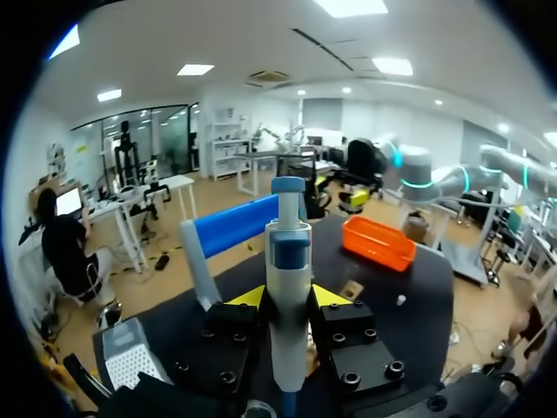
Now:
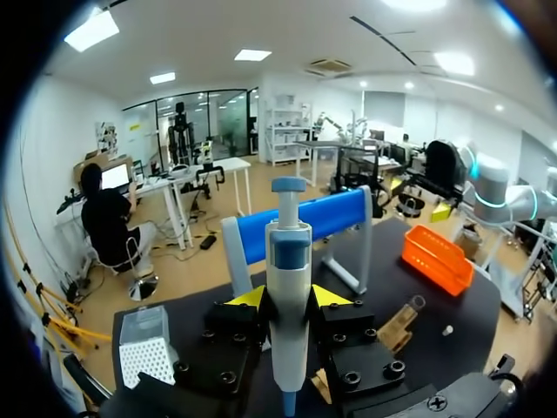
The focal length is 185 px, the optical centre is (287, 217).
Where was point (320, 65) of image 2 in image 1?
[259, 77]
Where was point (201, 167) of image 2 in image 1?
[148, 187]
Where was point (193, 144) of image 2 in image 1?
[138, 165]
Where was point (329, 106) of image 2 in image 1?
[268, 117]
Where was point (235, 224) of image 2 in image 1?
[193, 225]
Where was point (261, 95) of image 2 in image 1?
[201, 110]
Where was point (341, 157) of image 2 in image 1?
[280, 165]
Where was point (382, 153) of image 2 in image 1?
[321, 157]
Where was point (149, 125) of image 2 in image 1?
[94, 147]
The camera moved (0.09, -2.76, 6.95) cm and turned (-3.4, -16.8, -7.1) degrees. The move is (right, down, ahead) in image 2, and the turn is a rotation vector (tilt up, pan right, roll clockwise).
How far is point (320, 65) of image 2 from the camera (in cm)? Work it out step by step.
Match in image 1: (259, 77)
Lens distortion: too large to triangulate
Depth by eye: about 303.0 cm
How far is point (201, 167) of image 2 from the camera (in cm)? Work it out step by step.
Match in image 1: (148, 187)
Lens distortion: too large to triangulate
Depth by eye: about 166.7 cm
